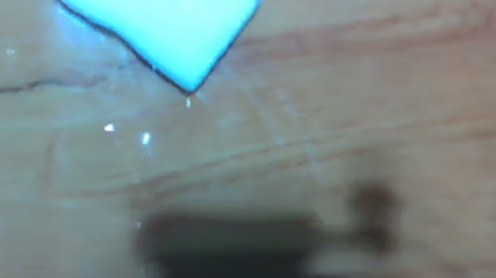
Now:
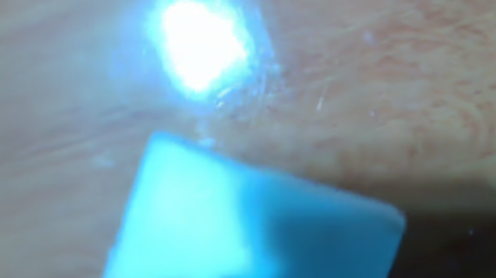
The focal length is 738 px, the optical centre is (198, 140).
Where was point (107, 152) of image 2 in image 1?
out of view
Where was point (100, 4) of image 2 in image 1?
out of view
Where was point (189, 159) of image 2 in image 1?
out of view
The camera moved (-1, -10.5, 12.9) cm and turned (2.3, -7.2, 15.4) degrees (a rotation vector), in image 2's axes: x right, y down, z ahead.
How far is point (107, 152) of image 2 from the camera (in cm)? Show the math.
Same point in image 1: out of view, so can't triangulate
Depth by eye ≈ 29.1 cm
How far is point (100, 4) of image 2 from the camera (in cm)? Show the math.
Same point in image 1: out of view, so can't triangulate
Depth by eye ≈ 28.9 cm
